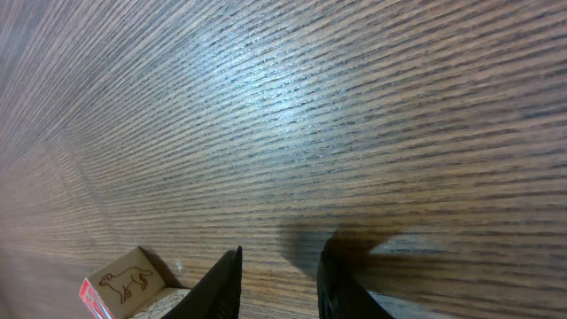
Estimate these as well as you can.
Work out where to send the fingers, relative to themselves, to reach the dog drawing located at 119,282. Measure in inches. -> left: 3.3 in, down: 1.9 in, forward: 1.4 in
